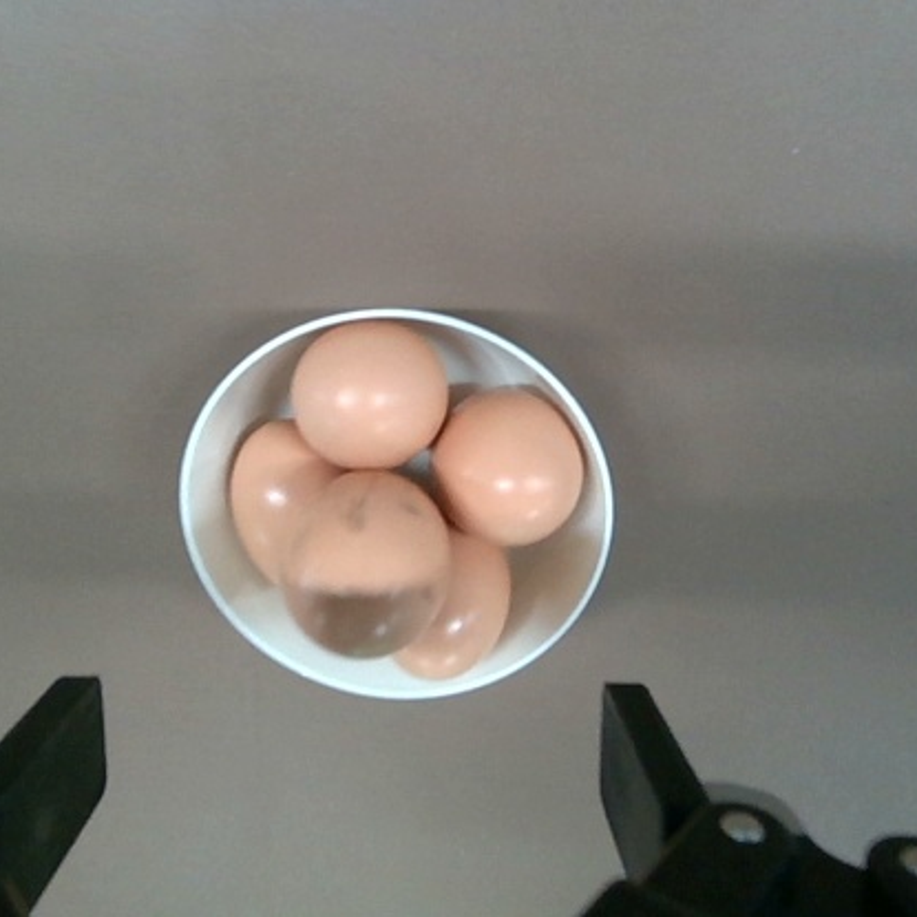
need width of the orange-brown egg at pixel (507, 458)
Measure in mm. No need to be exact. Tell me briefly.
It measures about 38 mm.
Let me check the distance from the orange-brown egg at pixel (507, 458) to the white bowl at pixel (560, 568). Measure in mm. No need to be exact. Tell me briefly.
About 46 mm, straight-line.
